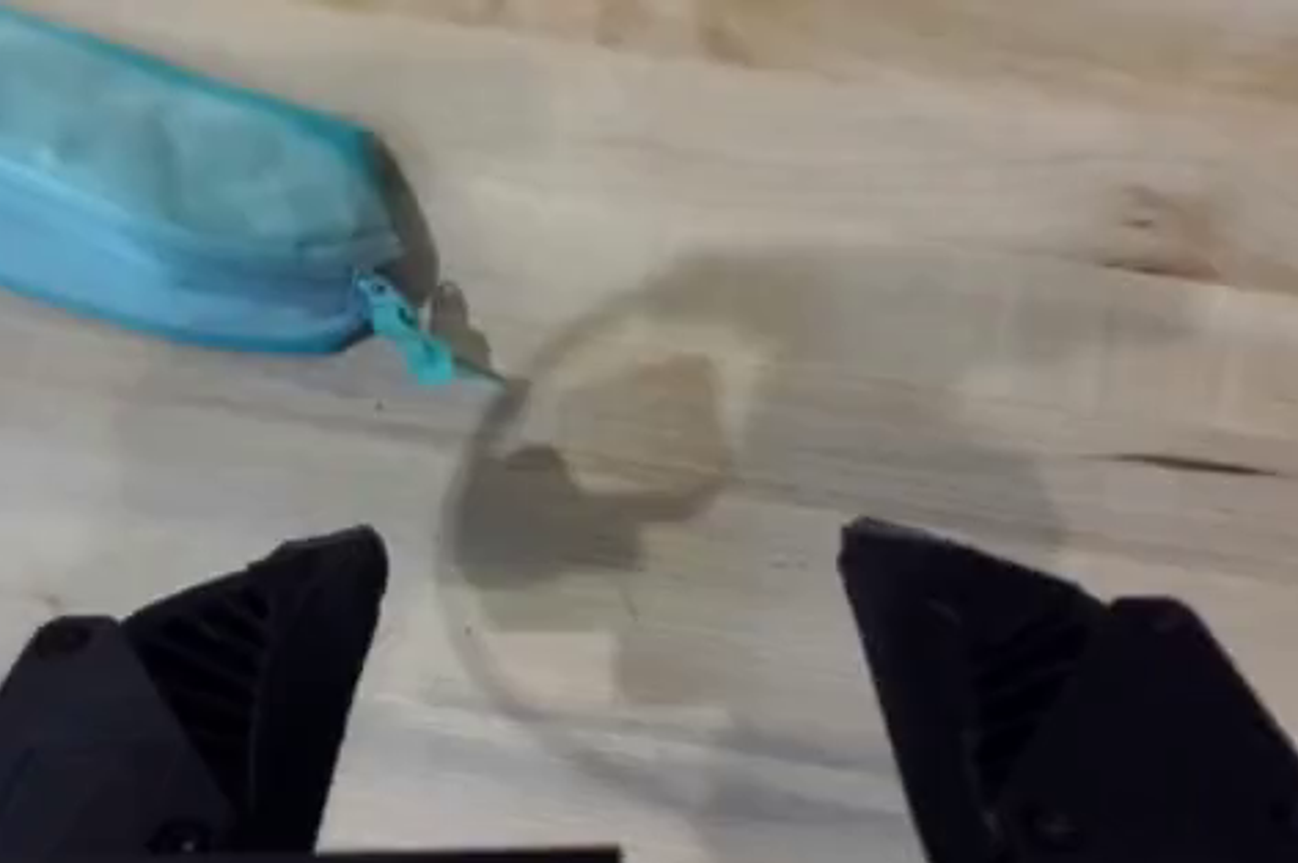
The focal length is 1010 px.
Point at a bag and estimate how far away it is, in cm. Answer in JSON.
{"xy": [133, 191], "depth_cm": 24.4}
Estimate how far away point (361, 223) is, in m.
0.280
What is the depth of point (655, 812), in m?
0.350
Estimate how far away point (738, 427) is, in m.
0.332
